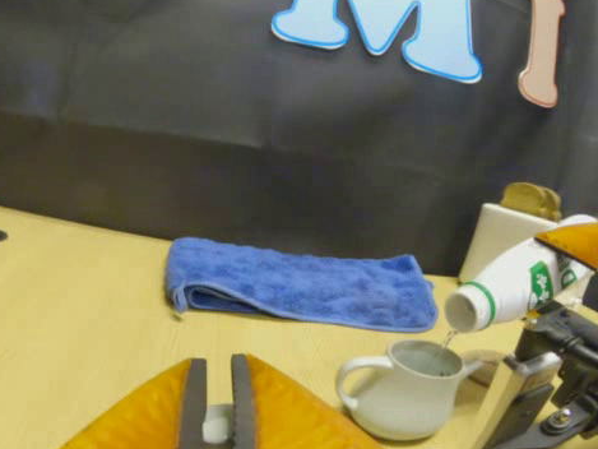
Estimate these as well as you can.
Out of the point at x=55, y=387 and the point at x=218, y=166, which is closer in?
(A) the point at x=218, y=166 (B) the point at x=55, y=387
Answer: B
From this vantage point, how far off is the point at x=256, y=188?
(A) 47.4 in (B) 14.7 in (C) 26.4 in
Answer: C
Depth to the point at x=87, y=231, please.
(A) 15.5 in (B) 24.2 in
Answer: B
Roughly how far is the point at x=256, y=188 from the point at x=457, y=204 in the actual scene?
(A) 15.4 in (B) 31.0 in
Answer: A
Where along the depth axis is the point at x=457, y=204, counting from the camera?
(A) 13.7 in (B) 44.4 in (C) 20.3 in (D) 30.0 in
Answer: D
